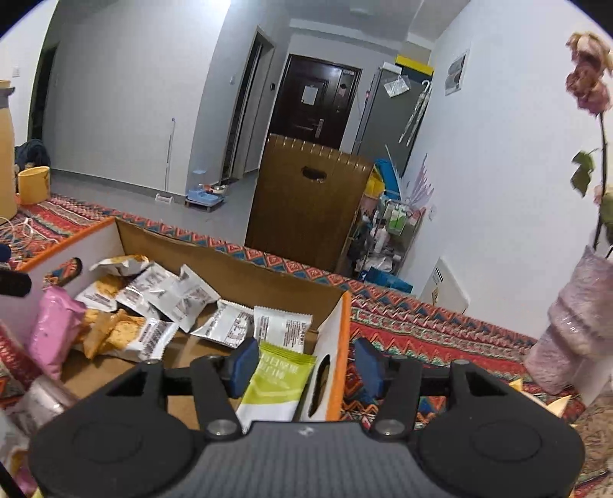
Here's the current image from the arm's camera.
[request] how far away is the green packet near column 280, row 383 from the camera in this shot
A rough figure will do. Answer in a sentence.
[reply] The depth of the green packet near column 280, row 383 is 24 cm.
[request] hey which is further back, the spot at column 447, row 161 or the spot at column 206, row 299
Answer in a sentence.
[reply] In terms of distance to the camera, between the spot at column 447, row 161 and the spot at column 206, row 299 the larger belongs to the spot at column 447, row 161.
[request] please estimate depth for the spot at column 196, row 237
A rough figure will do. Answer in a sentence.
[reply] The image puts the spot at column 196, row 237 at a depth of 47 cm.
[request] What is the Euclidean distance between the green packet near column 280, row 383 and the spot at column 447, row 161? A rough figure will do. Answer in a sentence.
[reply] Between the green packet near column 280, row 383 and the spot at column 447, row 161, the distance is 170 cm.
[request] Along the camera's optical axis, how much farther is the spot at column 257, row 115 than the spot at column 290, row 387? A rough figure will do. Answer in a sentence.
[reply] The distance from the camera to the spot at column 257, row 115 minus the distance to the spot at column 290, row 387 comes out to 337 cm.
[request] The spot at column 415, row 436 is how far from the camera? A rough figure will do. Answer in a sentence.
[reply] The spot at column 415, row 436 is at a depth of 5 cm.
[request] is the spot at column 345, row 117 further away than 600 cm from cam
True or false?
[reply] false
